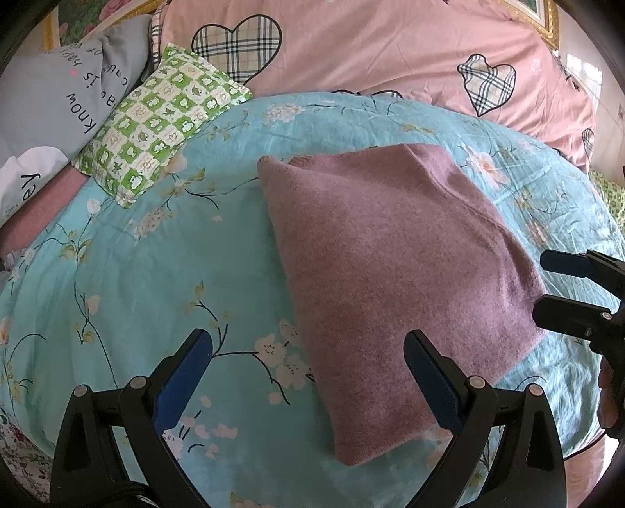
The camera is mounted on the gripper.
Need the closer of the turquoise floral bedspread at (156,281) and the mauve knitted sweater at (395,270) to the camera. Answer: the mauve knitted sweater
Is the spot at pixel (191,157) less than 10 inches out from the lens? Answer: no
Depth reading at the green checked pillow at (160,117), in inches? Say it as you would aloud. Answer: thirteen inches
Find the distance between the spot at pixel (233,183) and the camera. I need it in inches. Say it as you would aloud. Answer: twelve inches
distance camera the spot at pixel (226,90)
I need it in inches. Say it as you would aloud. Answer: sixteen inches
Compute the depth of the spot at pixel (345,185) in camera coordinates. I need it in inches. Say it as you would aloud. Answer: eight inches
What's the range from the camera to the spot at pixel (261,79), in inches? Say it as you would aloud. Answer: sixteen inches
